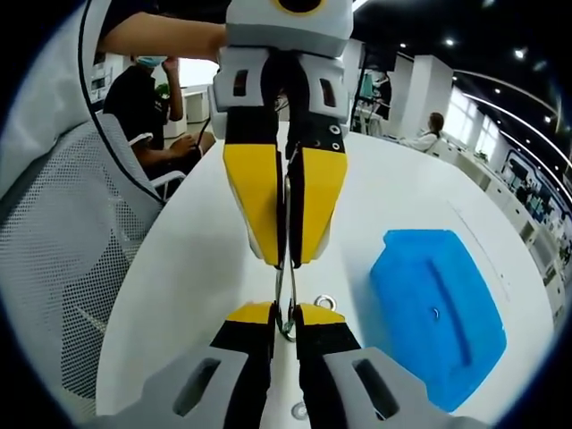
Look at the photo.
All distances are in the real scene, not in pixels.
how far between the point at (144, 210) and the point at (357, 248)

279 mm

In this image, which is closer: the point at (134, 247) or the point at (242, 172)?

the point at (242, 172)

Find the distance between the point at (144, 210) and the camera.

203 mm

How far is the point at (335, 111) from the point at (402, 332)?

162 mm

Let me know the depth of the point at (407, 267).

121 mm

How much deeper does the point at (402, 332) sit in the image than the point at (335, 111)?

26 mm

